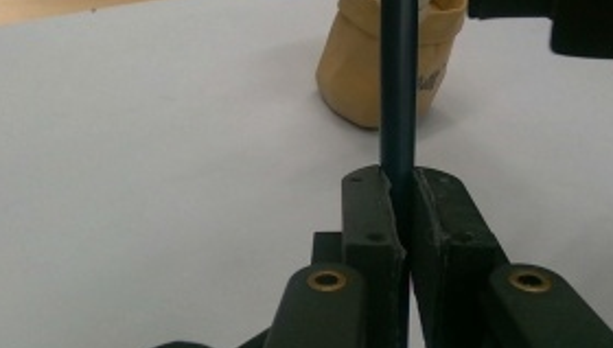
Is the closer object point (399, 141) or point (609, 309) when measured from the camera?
point (399, 141)

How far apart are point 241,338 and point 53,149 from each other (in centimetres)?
14.3

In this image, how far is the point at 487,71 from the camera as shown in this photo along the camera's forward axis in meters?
0.382

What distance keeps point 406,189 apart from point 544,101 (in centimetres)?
32.5

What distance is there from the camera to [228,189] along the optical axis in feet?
0.808

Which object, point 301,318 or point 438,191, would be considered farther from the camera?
point 438,191

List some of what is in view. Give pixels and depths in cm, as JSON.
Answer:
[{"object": "brush", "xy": [395, 106], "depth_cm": 8.5}]

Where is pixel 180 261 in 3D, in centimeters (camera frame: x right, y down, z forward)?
(-5.4, 3.9, 21.1)

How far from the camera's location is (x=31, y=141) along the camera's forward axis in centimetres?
25.4

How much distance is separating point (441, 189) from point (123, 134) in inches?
8.71

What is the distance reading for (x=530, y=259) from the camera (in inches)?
9.31

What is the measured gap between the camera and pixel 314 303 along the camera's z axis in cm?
6.6

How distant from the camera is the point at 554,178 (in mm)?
291

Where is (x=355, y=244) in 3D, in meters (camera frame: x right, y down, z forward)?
(0.008, 0.011, 0.073)

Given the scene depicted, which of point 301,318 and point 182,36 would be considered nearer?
point 301,318

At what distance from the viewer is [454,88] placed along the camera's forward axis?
0.355 metres

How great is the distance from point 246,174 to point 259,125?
0.043 m

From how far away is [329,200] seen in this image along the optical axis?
0.251 m
